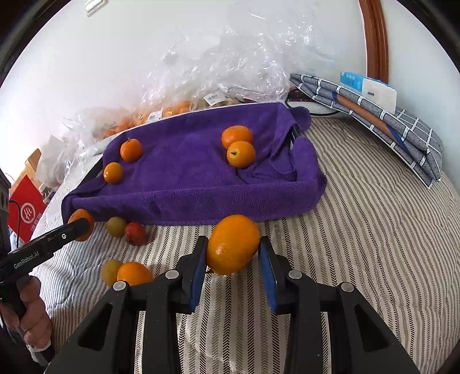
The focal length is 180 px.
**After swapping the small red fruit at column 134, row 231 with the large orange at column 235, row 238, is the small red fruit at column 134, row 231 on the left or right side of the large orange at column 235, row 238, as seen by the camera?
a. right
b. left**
a

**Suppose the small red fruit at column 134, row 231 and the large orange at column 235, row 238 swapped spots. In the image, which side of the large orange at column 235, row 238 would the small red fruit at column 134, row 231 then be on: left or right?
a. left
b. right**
b

